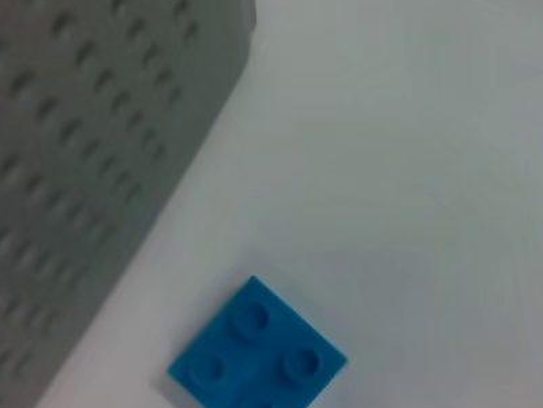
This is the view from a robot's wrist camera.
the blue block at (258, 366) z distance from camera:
19.8 cm.
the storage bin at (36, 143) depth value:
12.2 cm.
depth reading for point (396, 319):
20.7 cm.
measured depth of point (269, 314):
19.8 cm.
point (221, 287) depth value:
21.2 cm.
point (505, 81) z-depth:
21.7 cm.
